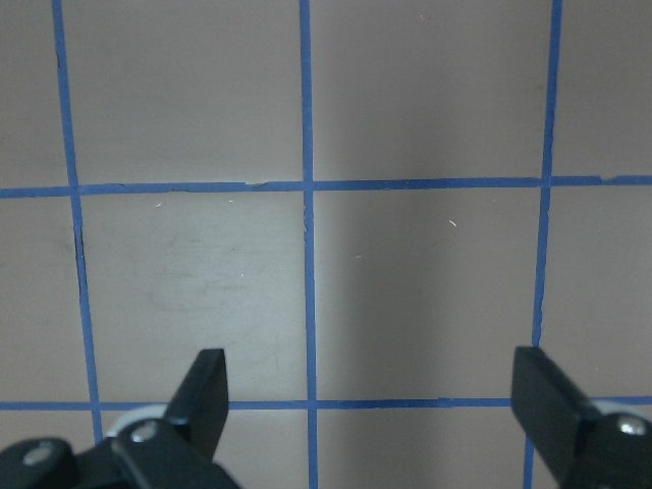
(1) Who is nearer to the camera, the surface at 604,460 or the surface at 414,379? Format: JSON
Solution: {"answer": "surface at 604,460"}
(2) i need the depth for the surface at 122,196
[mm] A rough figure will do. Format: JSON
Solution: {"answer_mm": 483}
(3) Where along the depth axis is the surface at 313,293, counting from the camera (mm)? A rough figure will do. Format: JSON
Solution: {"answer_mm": 496}
